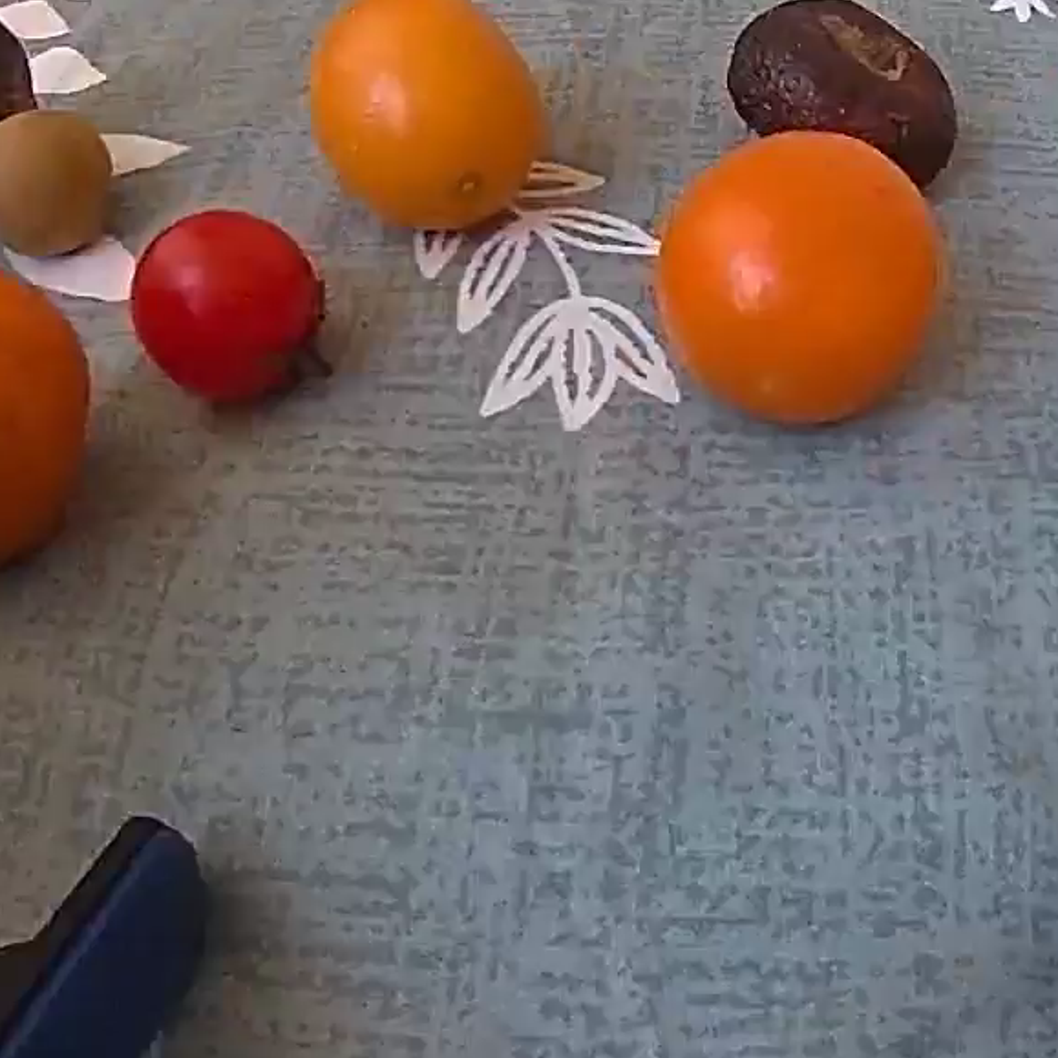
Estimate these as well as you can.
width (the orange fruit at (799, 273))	1.4 inches.
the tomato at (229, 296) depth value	5.6 inches.
